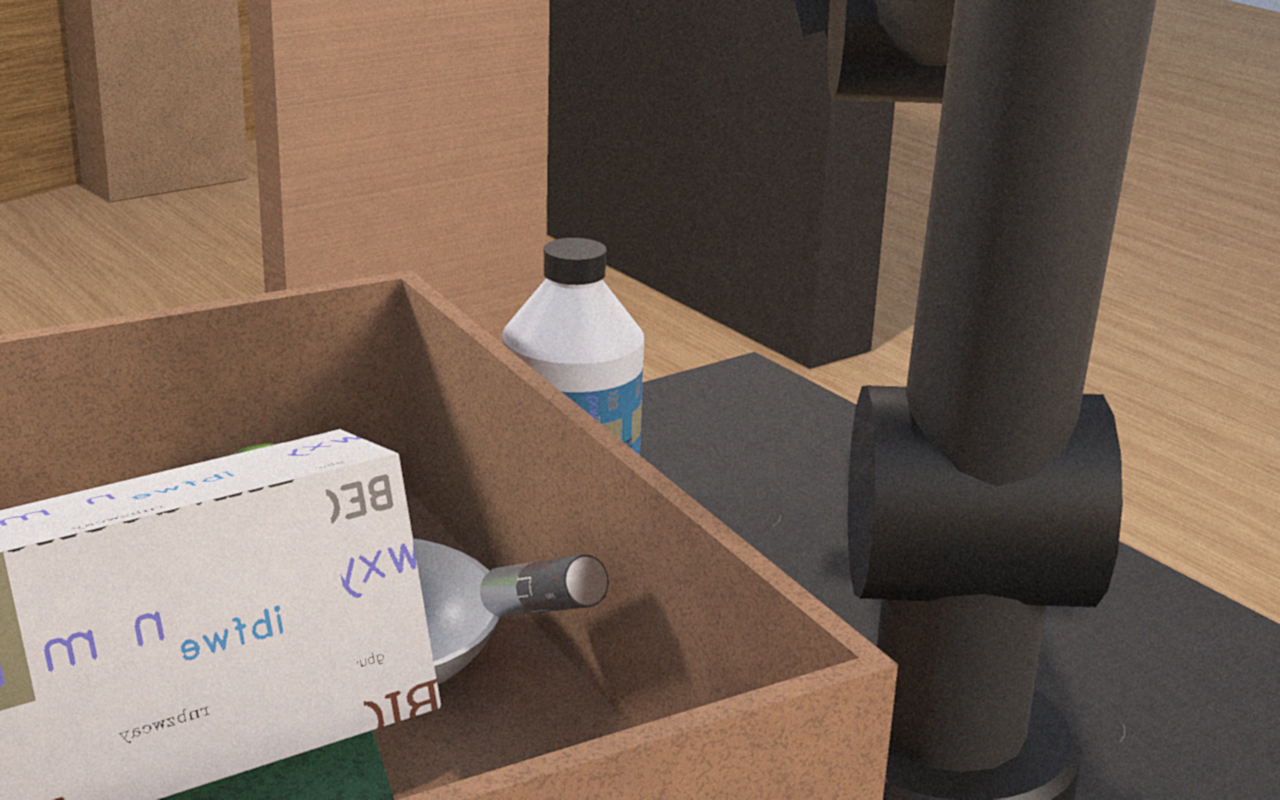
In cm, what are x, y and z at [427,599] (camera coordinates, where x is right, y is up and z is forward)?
(-9.6, -9.1, 80.0)

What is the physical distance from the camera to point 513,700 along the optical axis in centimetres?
75.0

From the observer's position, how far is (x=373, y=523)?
637 mm

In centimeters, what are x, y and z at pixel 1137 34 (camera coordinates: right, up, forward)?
(15.1, 11.1, 53.6)

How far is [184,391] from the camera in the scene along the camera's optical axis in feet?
2.75

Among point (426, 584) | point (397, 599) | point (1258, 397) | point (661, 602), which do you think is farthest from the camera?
point (1258, 397)

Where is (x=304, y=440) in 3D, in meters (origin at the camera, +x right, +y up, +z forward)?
(-0.130, -0.016, 0.680)

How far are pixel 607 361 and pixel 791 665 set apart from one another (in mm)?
255

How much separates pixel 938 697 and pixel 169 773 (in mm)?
277

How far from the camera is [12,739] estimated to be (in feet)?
1.92

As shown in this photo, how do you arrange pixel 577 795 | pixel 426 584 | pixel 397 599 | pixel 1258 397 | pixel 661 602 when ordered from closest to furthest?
pixel 577 795 → pixel 397 599 → pixel 661 602 → pixel 426 584 → pixel 1258 397

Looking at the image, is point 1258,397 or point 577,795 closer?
point 577,795

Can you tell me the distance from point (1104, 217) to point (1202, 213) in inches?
122.04

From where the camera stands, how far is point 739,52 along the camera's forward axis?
2683 millimetres

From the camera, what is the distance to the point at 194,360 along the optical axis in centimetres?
83.5

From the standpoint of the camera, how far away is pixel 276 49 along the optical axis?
1979 mm

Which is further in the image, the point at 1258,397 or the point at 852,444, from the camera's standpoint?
the point at 1258,397

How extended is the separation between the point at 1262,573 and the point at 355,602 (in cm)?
179.2

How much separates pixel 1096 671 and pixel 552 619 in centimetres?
24.5

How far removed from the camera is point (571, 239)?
85.3 centimetres

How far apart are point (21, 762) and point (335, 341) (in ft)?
1.06

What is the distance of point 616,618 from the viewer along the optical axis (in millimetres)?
730
